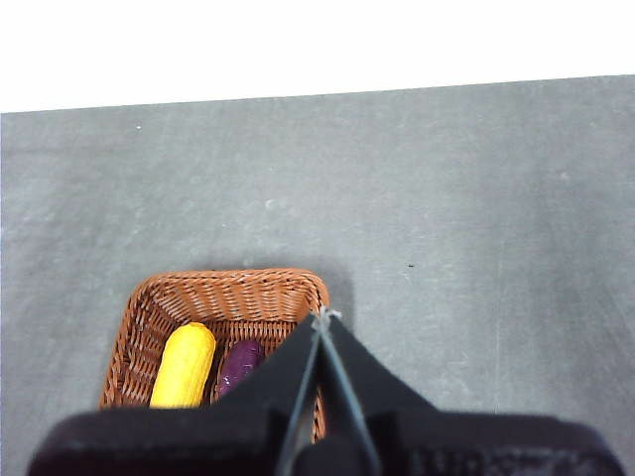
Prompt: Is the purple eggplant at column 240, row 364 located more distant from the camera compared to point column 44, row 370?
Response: Nope

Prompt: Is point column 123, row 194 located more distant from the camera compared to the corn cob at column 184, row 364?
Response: Yep

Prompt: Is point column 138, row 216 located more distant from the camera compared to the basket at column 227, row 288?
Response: Yep

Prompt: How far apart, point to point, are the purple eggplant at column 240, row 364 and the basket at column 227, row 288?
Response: About 7.6 cm

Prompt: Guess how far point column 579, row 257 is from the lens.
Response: About 47.9 cm

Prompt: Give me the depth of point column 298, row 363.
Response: About 9.5 cm

